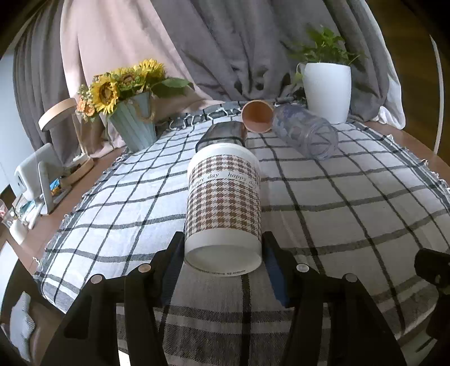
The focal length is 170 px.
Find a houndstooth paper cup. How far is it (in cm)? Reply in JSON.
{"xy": [222, 229], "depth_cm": 9.4}
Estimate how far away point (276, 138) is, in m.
0.31
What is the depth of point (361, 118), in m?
0.34
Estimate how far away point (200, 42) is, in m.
0.38
